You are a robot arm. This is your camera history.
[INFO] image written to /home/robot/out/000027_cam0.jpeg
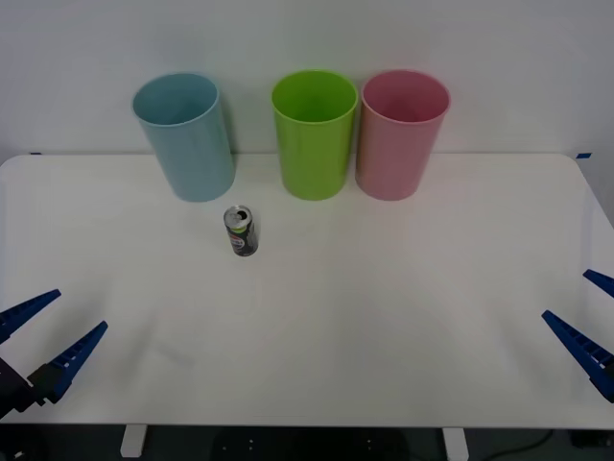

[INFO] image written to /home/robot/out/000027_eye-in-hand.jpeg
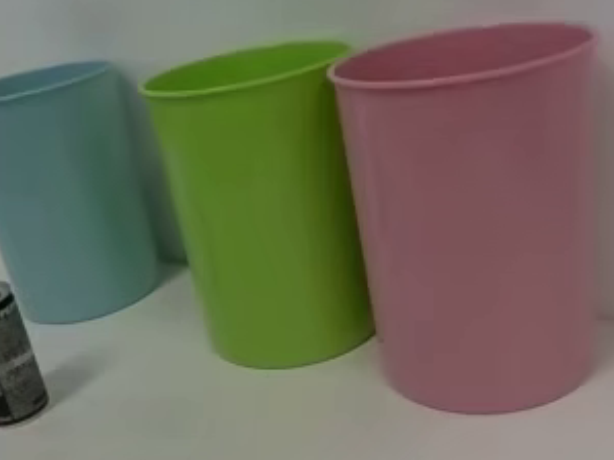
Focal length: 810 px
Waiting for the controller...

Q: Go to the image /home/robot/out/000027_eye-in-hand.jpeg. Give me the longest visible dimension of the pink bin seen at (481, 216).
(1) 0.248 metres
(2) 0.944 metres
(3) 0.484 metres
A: 1
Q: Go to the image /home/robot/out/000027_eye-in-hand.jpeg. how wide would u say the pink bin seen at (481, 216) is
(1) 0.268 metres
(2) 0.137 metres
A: 2
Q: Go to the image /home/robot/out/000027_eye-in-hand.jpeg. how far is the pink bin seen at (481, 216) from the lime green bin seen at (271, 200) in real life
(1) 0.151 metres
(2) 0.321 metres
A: 1
